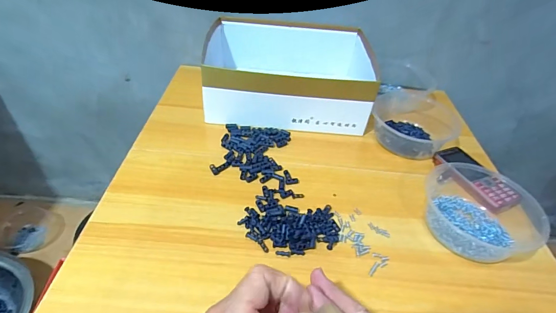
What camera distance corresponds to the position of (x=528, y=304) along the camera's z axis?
384 millimetres

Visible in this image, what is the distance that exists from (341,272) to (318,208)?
95 millimetres

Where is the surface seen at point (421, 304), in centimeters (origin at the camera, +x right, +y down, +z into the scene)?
(16.0, 16.4, 37.5)

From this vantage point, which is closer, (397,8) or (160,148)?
(160,148)

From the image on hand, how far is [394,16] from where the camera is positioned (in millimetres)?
677

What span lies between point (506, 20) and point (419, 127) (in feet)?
1.001

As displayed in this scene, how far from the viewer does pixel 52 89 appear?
0.804 metres

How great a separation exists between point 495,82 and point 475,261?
1.749 feet

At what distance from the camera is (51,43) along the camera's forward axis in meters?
0.724

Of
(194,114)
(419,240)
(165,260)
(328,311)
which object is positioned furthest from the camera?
(194,114)

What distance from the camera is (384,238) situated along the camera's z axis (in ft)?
1.439

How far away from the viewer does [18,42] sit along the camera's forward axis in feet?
2.365

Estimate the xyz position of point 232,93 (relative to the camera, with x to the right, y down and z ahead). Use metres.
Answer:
(-0.076, -0.107, 0.571)

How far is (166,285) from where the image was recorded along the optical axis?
36.9cm

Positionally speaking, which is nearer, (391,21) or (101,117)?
(391,21)

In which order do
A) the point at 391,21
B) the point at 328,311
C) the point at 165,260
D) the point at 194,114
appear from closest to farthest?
the point at 328,311 < the point at 165,260 < the point at 194,114 < the point at 391,21

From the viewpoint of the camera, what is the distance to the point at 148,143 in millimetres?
548

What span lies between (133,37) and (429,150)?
24.91 inches

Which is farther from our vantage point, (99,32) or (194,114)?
(99,32)

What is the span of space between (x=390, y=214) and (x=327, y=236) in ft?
0.350

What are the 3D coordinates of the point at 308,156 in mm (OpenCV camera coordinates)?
(51, 0, 558)

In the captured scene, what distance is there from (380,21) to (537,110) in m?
0.480

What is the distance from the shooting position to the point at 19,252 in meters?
0.934
